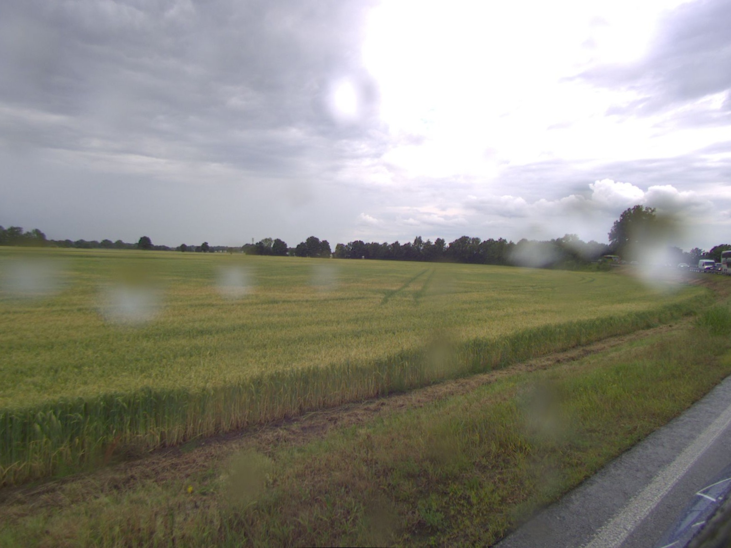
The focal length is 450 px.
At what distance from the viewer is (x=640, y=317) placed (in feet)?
59.6

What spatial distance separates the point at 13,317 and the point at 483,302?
739 inches

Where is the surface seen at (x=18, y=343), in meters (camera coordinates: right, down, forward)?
(-7.06, 1.36, 8.94)

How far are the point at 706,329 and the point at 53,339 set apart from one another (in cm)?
1501

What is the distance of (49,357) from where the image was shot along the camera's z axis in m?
7.74

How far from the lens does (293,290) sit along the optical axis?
2819 centimetres

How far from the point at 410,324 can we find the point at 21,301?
14.8 meters

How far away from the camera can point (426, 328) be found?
12860 millimetres

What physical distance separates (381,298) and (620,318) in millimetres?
11205

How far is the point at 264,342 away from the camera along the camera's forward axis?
9.87 meters

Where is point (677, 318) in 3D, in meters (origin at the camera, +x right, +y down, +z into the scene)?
(13.65, 1.87, 20.51)

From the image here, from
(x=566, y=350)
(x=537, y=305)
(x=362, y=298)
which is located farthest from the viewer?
(x=362, y=298)

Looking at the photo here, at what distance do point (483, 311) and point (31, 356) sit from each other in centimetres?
1507

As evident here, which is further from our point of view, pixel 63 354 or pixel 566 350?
pixel 566 350

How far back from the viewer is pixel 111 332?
10564 millimetres

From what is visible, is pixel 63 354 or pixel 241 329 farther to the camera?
pixel 241 329

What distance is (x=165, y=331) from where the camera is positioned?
10917 mm

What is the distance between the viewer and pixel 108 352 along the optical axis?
27.5ft

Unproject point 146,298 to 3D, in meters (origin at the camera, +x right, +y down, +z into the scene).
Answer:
(-9.58, 1.03, 19.47)

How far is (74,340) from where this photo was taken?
9.45 meters

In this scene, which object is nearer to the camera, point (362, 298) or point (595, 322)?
point (595, 322)

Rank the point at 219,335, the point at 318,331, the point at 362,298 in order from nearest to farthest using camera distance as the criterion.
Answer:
the point at 219,335 → the point at 318,331 → the point at 362,298

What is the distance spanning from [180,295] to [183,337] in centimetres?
1202
